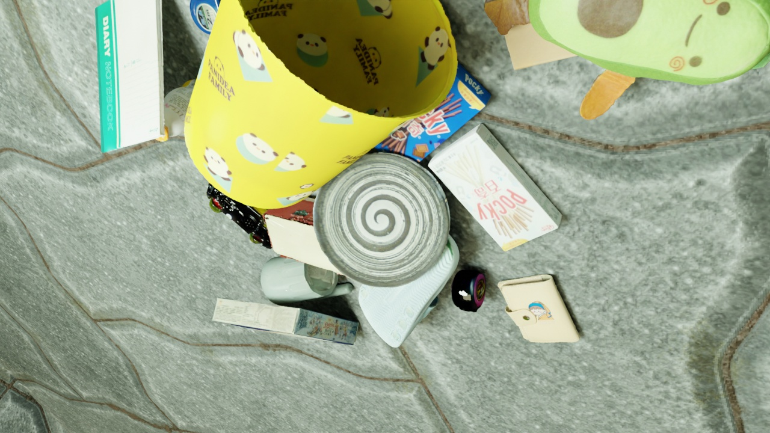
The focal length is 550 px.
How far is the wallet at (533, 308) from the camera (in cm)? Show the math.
Endpoints: (498, 283), (577, 340)
Real span ~ 13.8 cm
Apparent span = sqrt((577 - 498)**2 + (340 - 283)**2) = 97 px
Distance from the camera = focal length * real span / apparent span = 550 * 13.8 / 97 = 78.2 cm
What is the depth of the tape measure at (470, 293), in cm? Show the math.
Endpoints: (468, 269), (468, 311)
Real span ~ 6.1 cm
Apparent span = 311 - 269 = 42 px
Distance from the camera = focal length * real span / apparent span = 550 * 6.1 / 42 = 79.9 cm
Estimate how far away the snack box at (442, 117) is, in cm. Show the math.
Endpoints: (379, 150), (463, 66)
Real span ~ 14.1 cm
Apparent span = sqrt((463 - 379)**2 + (150 - 66)**2) = 119 px
Distance from the camera = focal length * real span / apparent span = 550 * 14.1 / 119 = 65.2 cm
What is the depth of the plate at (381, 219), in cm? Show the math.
Endpoints: (312, 219), (450, 219)
Real span ~ 17.8 cm
Apparent span = 450 - 312 = 138 px
Distance from the camera = focal length * real span / apparent span = 550 * 17.8 / 138 = 70.9 cm
